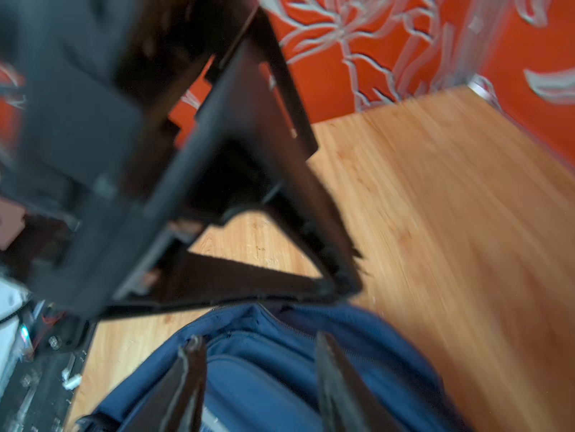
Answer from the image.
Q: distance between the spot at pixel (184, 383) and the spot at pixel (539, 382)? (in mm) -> 341 millimeters.
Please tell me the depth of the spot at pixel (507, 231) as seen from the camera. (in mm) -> 347 millimeters.
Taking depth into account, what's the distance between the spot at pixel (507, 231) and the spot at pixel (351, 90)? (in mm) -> 376 millimeters.
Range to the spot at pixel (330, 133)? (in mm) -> 510 millimeters.
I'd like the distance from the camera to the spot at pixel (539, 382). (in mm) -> 260 millimeters.
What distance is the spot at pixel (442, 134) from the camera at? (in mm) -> 461 millimeters.
